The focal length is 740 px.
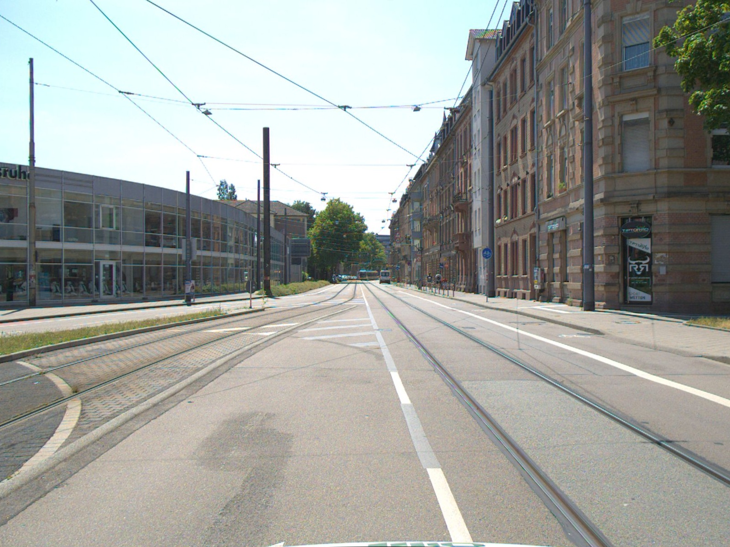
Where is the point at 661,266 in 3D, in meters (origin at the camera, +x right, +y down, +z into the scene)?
(10.63, -0.24, 26.13)

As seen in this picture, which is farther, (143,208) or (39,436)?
(143,208)

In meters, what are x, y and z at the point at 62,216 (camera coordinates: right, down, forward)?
(-17.02, -3.04, 41.99)

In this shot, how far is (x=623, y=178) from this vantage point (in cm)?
2716

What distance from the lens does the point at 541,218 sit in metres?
37.1

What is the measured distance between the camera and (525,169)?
41134 millimetres

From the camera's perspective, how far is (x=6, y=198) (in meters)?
41.8

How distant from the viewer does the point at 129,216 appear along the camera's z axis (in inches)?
1900

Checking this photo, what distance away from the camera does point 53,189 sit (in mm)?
41506

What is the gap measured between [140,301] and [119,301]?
1.40 metres

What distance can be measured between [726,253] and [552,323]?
25.5ft

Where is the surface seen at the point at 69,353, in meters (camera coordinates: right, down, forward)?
(-5.85, 1.51, 14.80)

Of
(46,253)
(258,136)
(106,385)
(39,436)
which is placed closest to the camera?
(39,436)

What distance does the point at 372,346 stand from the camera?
626 inches

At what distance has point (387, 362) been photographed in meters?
13.0

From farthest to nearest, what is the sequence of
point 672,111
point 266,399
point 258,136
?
1. point 258,136
2. point 672,111
3. point 266,399

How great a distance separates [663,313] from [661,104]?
7.24m

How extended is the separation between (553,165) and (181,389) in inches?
1131

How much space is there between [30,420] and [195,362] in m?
5.11

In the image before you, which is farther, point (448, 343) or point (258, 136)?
point (258, 136)

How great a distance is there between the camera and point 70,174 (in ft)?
139

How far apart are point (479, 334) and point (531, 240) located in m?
22.4

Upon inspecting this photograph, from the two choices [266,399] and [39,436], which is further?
[266,399]
